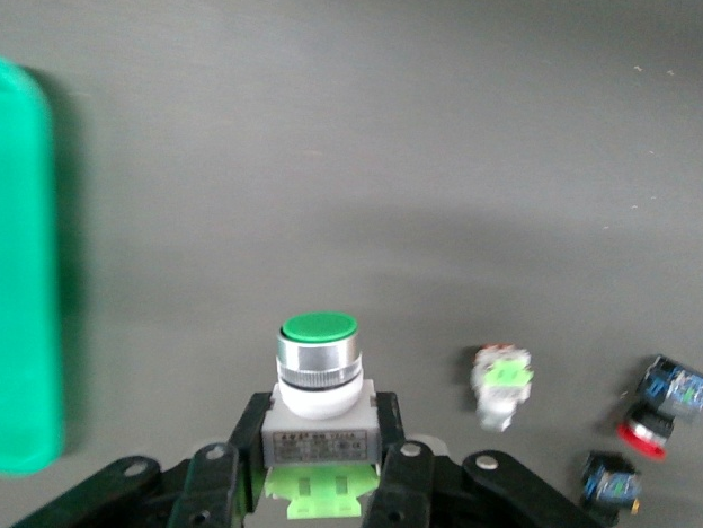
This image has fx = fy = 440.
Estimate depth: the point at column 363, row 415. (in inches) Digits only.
6

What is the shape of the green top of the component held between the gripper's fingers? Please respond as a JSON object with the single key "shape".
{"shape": "round"}

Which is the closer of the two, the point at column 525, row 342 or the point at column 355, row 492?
point at column 355, row 492

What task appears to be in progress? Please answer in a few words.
Picking up a push-button component.

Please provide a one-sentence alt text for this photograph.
A black robotic gripper holds a push-button switch above a grey surface on which other small components lie.

